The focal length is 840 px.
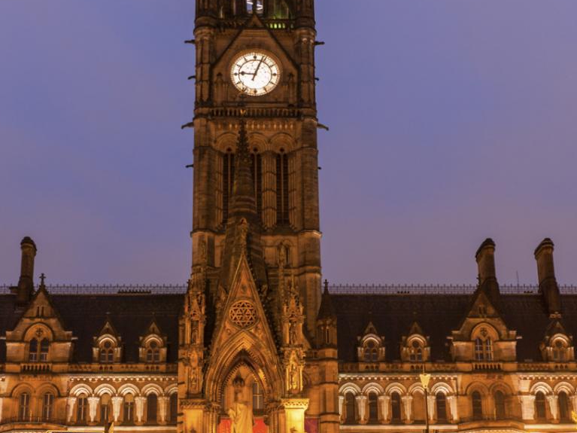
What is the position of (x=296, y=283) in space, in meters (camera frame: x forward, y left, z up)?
(56.23, -0.56, -4.55)

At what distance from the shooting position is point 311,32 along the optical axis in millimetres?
65415

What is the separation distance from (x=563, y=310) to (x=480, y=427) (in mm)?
13553

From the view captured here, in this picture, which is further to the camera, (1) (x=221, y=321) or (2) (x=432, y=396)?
(2) (x=432, y=396)

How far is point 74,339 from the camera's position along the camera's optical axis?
194 feet

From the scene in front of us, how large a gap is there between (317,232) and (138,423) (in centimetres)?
1821

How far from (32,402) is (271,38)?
3178cm

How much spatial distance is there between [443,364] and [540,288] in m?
12.2

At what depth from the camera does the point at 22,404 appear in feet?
182

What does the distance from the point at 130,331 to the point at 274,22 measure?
85.8ft

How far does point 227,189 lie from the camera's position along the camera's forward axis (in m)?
59.8

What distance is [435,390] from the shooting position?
190 feet

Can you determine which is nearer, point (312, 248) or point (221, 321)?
point (221, 321)

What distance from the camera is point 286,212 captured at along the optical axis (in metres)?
60.3

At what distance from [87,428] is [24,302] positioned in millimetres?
12180

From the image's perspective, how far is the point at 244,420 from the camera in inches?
1604

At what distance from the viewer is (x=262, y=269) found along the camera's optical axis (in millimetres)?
46253

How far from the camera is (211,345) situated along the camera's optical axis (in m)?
44.4

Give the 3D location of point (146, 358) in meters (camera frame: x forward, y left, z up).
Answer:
(58.38, 10.05, -10.06)

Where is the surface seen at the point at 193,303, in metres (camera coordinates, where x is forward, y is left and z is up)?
(45.66, 5.21, -4.82)

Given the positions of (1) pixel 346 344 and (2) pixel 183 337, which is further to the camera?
(1) pixel 346 344
